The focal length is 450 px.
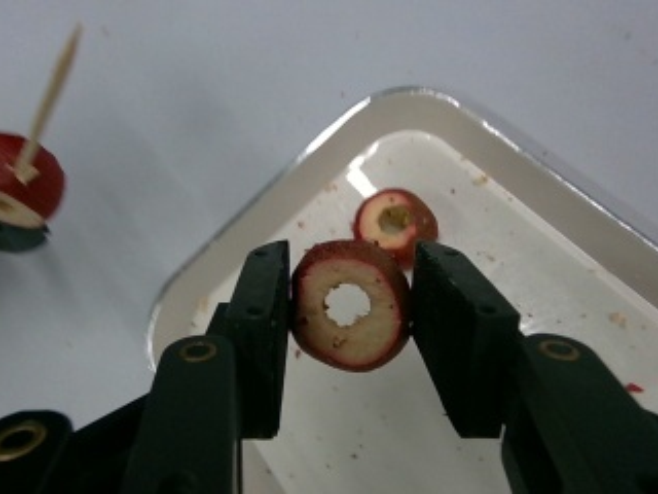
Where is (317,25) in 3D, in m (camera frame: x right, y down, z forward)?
(-0.006, -0.108, 0.218)

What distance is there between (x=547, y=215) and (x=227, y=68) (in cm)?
16.8

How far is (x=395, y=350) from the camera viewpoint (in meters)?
0.083

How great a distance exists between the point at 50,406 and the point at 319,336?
17.7cm

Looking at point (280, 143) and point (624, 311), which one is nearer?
point (624, 311)

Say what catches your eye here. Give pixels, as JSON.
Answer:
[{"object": "cored strawberry ring", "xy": [350, 305]}]

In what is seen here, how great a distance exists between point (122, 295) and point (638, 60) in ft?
0.756

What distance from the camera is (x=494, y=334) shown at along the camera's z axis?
0.069m

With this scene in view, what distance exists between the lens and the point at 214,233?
0.199 m

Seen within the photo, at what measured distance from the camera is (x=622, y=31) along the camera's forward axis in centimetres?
17.1

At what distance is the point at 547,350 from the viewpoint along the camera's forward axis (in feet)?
0.222

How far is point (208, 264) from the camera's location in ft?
0.586

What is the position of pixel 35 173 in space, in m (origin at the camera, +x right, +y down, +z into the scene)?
(-0.088, -0.022, 0.131)

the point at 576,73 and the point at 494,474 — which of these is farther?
the point at 576,73

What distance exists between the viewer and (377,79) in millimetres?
198

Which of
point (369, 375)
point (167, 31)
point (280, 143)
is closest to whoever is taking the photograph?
point (369, 375)

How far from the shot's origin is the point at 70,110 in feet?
0.842

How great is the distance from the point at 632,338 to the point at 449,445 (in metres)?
0.064
